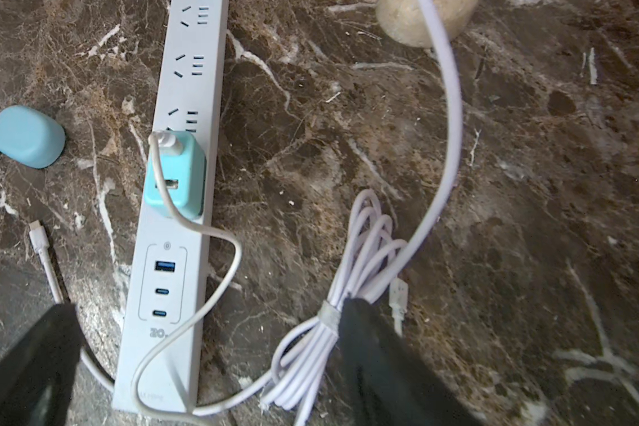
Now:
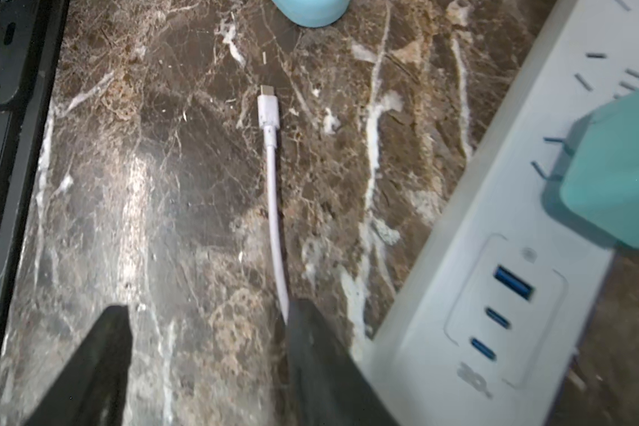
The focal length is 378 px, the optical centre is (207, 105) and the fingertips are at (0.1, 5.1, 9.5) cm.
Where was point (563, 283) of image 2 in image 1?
[185, 251]
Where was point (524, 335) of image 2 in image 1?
[176, 292]
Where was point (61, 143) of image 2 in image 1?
out of view
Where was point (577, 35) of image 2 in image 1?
[163, 103]
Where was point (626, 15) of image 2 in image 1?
[181, 80]
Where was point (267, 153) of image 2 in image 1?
[45, 267]
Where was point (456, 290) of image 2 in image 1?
[139, 288]
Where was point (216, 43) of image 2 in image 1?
out of view
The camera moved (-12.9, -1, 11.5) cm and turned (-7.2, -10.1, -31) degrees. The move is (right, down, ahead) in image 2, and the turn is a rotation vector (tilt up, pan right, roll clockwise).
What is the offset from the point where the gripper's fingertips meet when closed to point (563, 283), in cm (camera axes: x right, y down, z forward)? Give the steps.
In image 1: (185, 251)
Lens distortion: small
Without the rotation = (185, 251) rotated by (7.2, 10.1, 31) degrees = (192, 186)
Disparity in x = 192 − 563 = -371 px
Pixels from centre = 192 − 207 = -15 px
Depth = (focal length × move right − pixels from centre × move ahead) / disparity = (378 × (-12.9) − (-15) × 11.5) / (-371) = (-4876.2 − (-172.5)) / (-371) = -4703.7 / (-371) = 12.7 cm
Right of the camera ≈ 12.0 cm
Down from the camera ≈ 5.6 cm
Offset = (right, down, depth) − fingertips = (12.0, 5.6, 12.7) − (0.1, 5.1, 9.5) = (11.9, 0.5, 3.2) cm
Is that point where the fingertips would close? no
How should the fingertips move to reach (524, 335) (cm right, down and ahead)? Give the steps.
In image 1: (176, 292)
Lens distortion: small
Without the rotation = (176, 292) rotated by (7.2, 10.1, 31) degrees = (166, 213)
Disparity in x = 166 − 524 = -358 px
Pixels from centre = 166 − 207 = -41 px
Depth = (focal length × move right − pixels from centre × move ahead) / disparity = (378 × (-12.9) − (-41) × 11.5) / (-358) = (-4876.2 − (-471.5)) / (-358) = -4404.7 / (-358) = 12.3 cm
Right of the camera ≈ 10.4 cm
Down from the camera ≈ 7.0 cm
Offset = (right, down, depth) − fingertips = (10.4, 7.0, 12.3) − (0.1, 5.1, 9.5) = (10.3, 1.9, 2.8) cm
Is that point where the fingertips would close? no
